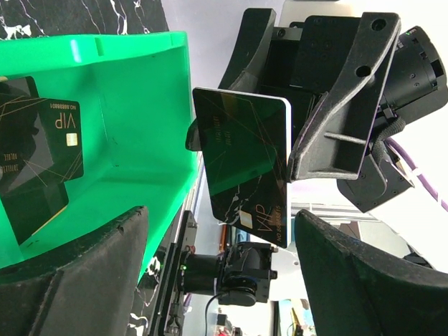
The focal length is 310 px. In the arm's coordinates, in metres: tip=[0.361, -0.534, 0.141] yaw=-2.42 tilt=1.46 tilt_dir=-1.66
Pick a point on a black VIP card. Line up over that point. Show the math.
Black VIP card: at (241, 118)
Going straight down, the gripper lands at: (13, 203)
Error right in the image: about 0.004 m
Error up in the image: about 0.044 m
Image right, in the arm's axes = (cos(yaw), sin(yaw)) = (cos(-2.42), sin(-2.42)) = (-0.751, -0.661)
Image up, in the arm's axes = (-sin(yaw), cos(yaw)) = (0.661, -0.751)
Move = error right * image right + error up * image up = 0.004 * (-0.751, -0.661) + 0.044 * (0.661, -0.751) = (0.026, -0.036) m
Goal = tip + move = (0.361, -0.534) + (0.026, -0.036) = (0.387, -0.570) m
Length of the move = sqrt(0.026^2 + (-0.036)^2) = 0.044 m
Lined up before the move (within 0.02 m)? 0.044 >= 0.02, so no
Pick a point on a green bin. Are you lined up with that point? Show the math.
Green bin: at (119, 73)
Going straight down, the gripper lands at: (13, 203)
Error right in the image: about 0.089 m
Error up in the image: about 0.084 m
Image right, in the arm's axes = (cos(yaw), sin(yaw)) = (cos(-2.42), sin(-2.42)) = (-0.751, -0.661)
Image up, in the arm's axes = (-sin(yaw), cos(yaw)) = (0.661, -0.751)
Move = error right * image right + error up * image up = 0.089 * (-0.751, -0.661) + 0.084 * (0.661, -0.751) = (-0.011, -0.122) m
Goal = tip + move = (0.361, -0.534) + (-0.011, -0.122) = (0.350, -0.656) m
Length of the move = sqrt((-0.011)^2 + (-0.122)^2) = 0.122 m
Lined up (within 0.02 m)? 0.122 >= 0.02, so no
